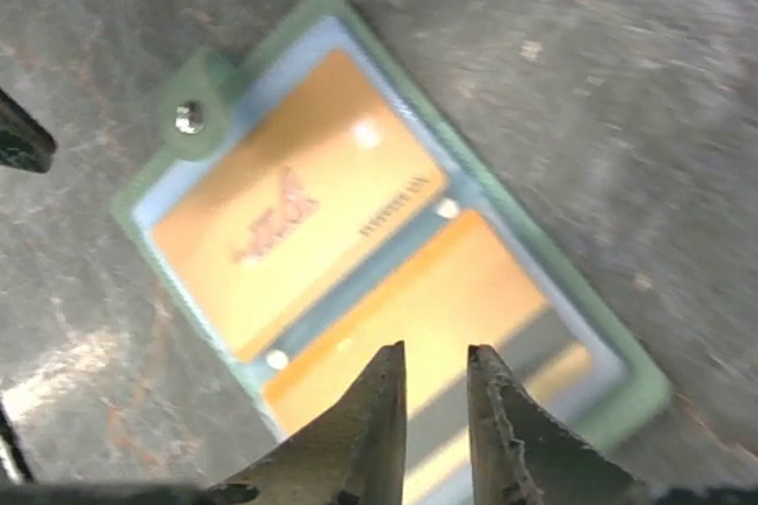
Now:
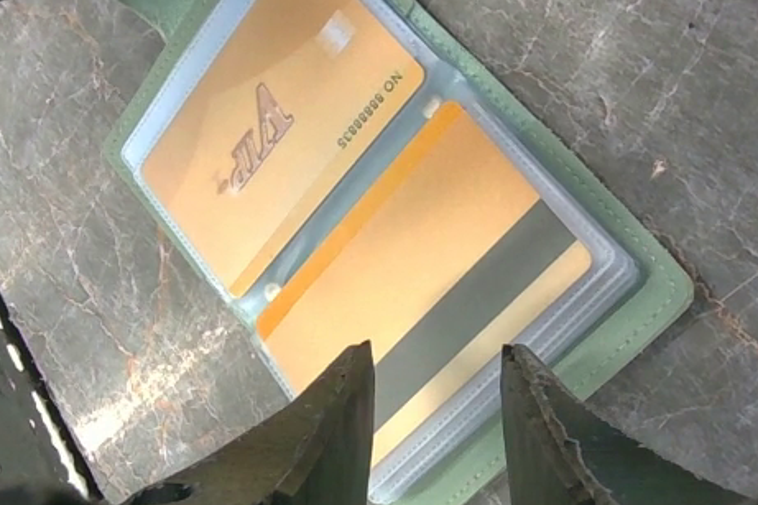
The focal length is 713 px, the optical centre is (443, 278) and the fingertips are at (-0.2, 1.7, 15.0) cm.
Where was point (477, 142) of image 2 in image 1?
[492, 245]
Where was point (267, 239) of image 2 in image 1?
[280, 310]
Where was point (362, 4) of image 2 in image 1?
[391, 110]
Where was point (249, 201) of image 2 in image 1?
[264, 273]
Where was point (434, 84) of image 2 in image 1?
[454, 190]
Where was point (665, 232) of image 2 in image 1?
[645, 337]
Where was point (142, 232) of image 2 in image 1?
[139, 289]
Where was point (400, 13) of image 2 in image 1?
[425, 123]
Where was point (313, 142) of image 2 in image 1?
[335, 227]
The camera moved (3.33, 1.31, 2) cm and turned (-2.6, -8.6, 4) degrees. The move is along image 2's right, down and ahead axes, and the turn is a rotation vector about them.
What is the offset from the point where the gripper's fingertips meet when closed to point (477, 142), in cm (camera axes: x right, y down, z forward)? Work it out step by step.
Same point in image 1: (492, 245)
Lens distortion: small
Corrected for the turn = (492, 245) rotated by (2.6, 8.6, -4) degrees = (598, 204)
Disparity in x = 598 - 477 = 121 px
Pixels from centre = 598 - 443 = 155 px
Depth = (focal length × move right - pixels from centre × move ahead) / disparity = (713 × 3.33 - 155 × 2) / 121 = (2374.29 - 310) / 121 = 2064.29 / 121 = 17.1 cm
Right of the camera = (x - centre x) × depth / focal length = (477 - 443) × 17.1 / 713 = 0.8 cm
Down from the camera = (y - centre y) × depth / focal length = (142 - 278) × 17.1 / 713 = -3.3 cm
From the fingertips = (right, down, depth) - fingertips = (0.8, -3.3, 17.1) - (-0.2, 1.7, 15.0) = (1.0, -5.0, 2.1) cm
If I closed now, would that point be between the fingertips? no
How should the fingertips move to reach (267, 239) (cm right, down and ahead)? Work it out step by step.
Same point in image 1: (280, 310)
Lens distortion: small
Corrected for the turn = (280, 310) rotated by (2.6, 8.6, -4) degrees = (391, 285)
Disparity in x = 391 - 267 = 124 px
Pixels from centre = 391 - 443 = -52 px
Depth = (focal length × move right - pixels from centre × move ahead) / disparity = (713 × 3.33 - (-52) × 2) / 124 = (2374.29 - (-104)) / 124 = 2478.29 / 124 = 20.0 cm
Right of the camera = (x - centre x) × depth / focal length = (267 - 443) × 20.0 / 713 = -4.9 cm
Down from the camera = (y - centre y) × depth / focal length = (239 - 278) × 20.0 / 713 = -1.1 cm
From the fingertips = (right, down, depth) - fingertips = (-4.9, -1.1, 20.0) - (-0.2, 1.7, 15.0) = (-4.7, -2.8, 5.0) cm
If I closed now, would that point be between the fingertips? no
